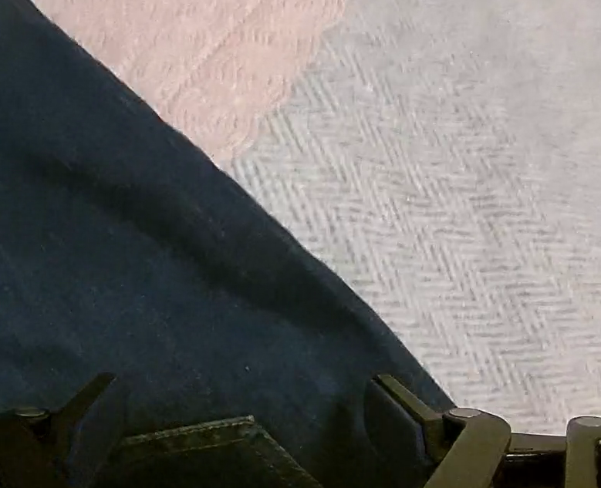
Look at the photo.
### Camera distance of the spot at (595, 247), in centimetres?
23.0 centimetres

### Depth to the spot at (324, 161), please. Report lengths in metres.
0.209 metres

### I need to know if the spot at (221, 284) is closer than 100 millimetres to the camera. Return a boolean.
false

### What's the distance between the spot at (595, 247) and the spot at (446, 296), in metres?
0.084 metres

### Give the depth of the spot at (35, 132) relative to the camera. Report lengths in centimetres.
18.0 centimetres

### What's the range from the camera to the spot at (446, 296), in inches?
8.0 inches

